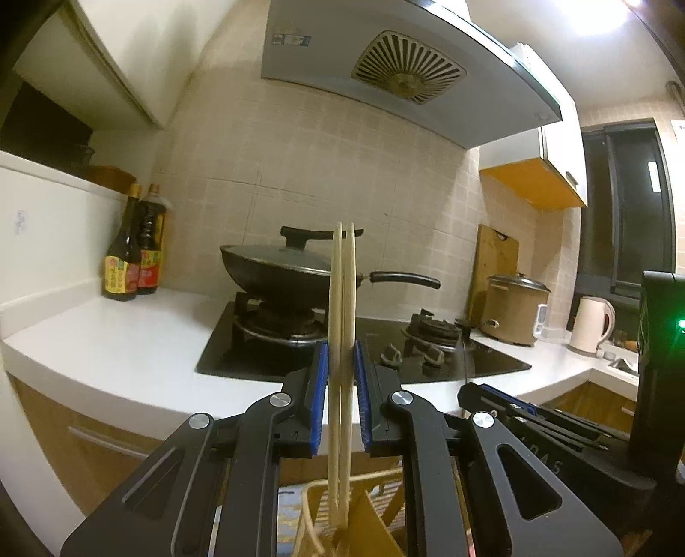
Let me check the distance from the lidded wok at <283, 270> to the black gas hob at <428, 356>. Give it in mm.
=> 318mm
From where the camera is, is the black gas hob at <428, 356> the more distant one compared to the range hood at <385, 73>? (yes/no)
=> No
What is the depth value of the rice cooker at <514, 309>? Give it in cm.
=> 78.4cm
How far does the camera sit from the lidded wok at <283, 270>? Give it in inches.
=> 16.6in
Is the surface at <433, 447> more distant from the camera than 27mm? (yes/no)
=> Yes
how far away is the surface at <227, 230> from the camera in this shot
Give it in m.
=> 0.741m
